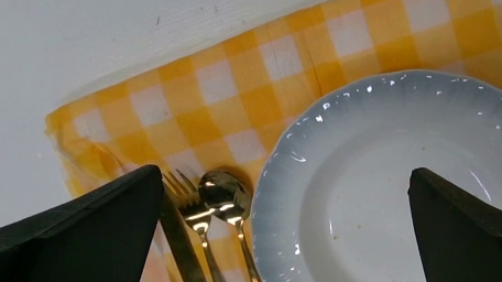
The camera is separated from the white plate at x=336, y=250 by 30.8 centimeters.
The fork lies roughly 19.8 centimeters from the fingertips.
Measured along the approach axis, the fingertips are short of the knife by 5.9 centimeters.
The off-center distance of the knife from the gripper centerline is 8.7 centimeters to the left.
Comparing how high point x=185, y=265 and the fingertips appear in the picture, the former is lower.
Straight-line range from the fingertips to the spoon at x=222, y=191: 16.5 centimeters.
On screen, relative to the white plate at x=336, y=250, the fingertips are higher.
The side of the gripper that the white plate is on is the right.
